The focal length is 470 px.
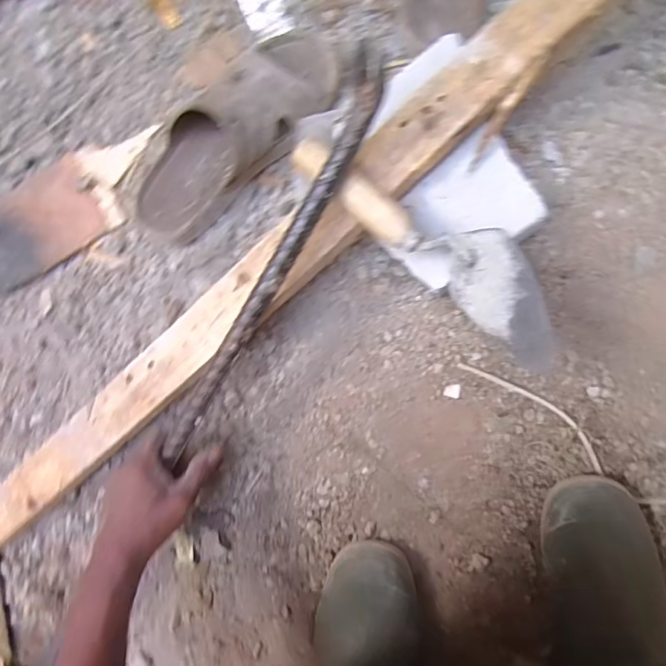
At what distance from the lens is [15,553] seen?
1.920 feet

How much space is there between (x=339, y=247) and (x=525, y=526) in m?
0.35

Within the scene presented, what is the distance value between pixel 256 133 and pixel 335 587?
476 millimetres

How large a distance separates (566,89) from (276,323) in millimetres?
398

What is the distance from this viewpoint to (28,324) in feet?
1.94

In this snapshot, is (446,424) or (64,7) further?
(64,7)

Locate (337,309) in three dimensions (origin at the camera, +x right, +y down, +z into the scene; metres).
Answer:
(0.005, -0.027, 0.535)

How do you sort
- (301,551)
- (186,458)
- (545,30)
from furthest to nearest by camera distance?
(301,551), (186,458), (545,30)

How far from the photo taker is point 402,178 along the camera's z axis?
0.42 meters

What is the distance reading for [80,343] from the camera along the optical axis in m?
0.58

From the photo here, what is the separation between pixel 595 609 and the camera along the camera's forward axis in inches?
17.14

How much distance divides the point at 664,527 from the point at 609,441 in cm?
9.8

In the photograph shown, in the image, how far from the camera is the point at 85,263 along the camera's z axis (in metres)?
0.58

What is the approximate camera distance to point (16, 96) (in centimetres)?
58.2

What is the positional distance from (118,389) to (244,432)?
0.15m

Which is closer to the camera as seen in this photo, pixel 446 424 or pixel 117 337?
pixel 446 424

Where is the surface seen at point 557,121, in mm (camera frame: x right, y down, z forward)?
(236, -222, 495)

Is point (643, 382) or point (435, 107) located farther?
point (643, 382)

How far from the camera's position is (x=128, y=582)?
1.329 ft

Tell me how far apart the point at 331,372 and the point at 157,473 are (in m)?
0.21

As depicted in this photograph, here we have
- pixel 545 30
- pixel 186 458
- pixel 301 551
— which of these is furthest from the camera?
pixel 301 551

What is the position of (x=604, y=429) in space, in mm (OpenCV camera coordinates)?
(283, 100, 491)

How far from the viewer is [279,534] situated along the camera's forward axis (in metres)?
0.54
